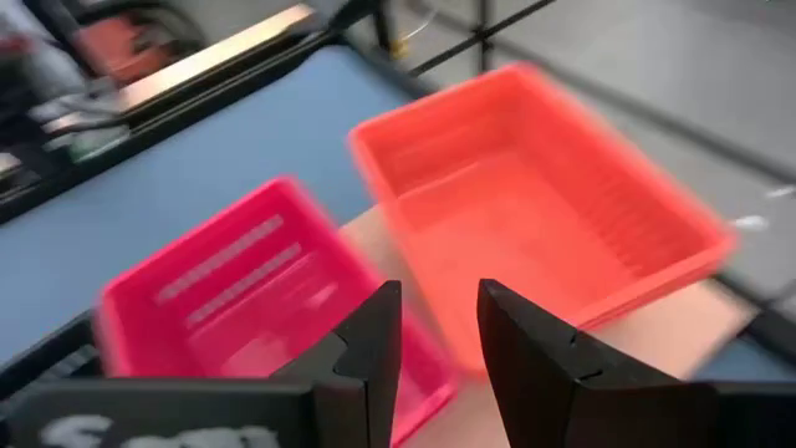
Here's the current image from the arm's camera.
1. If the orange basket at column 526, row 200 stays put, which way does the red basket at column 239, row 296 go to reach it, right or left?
right
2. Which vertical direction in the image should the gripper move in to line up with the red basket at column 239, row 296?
down
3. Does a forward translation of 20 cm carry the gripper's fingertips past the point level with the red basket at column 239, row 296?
yep
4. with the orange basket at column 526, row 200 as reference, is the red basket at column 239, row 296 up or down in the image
down
